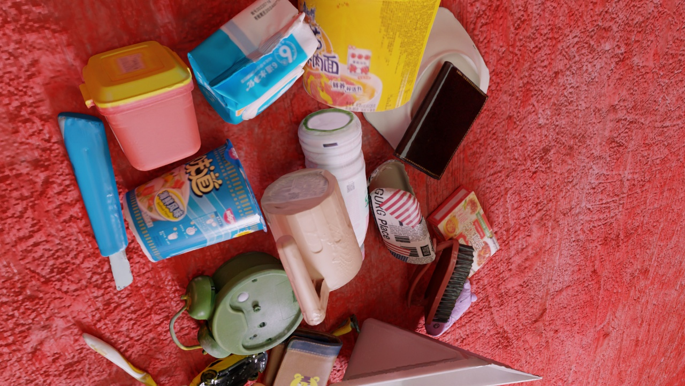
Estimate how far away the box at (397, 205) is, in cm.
62.2
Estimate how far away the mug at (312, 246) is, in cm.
49.4
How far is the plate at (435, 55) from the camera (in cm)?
59.9
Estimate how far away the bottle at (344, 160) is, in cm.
56.7
